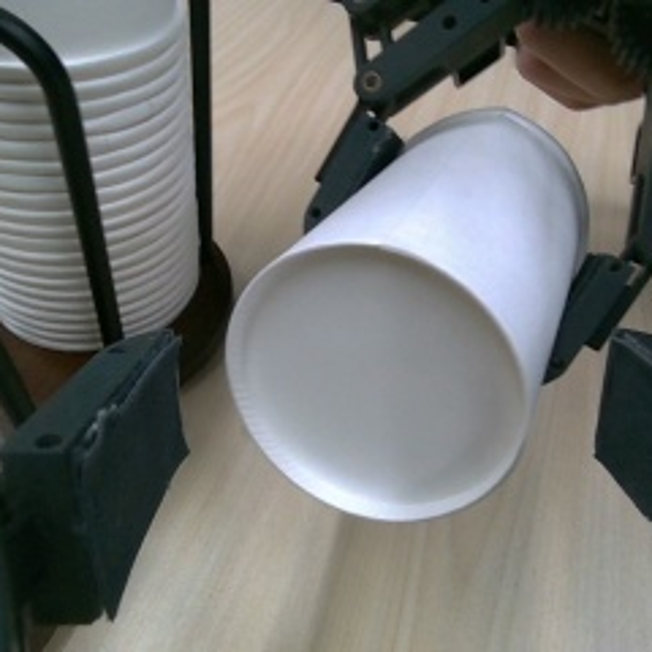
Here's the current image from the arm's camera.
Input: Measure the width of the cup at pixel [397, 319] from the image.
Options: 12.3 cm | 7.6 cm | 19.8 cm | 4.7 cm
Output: 4.7 cm
